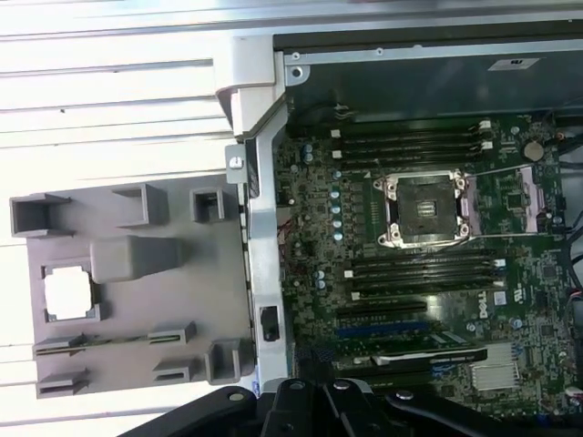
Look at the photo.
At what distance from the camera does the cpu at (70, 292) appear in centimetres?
Estimated at 34.8 centimetres.
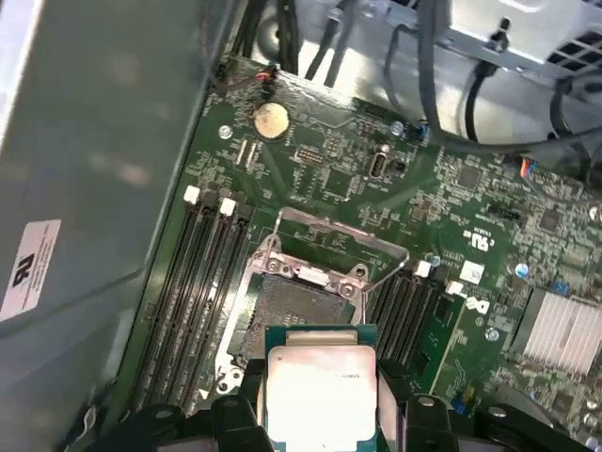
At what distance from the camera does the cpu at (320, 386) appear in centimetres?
Estimated at 14.4 centimetres.
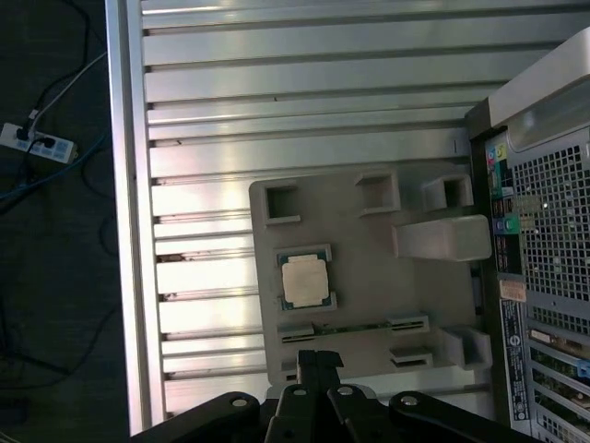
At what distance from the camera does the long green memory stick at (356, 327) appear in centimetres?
Estimated at 36.5 centimetres.
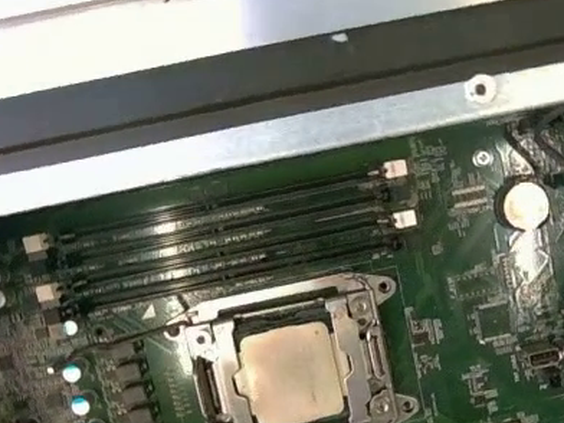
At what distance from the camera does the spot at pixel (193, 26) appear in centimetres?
Estimated at 27.4 centimetres.
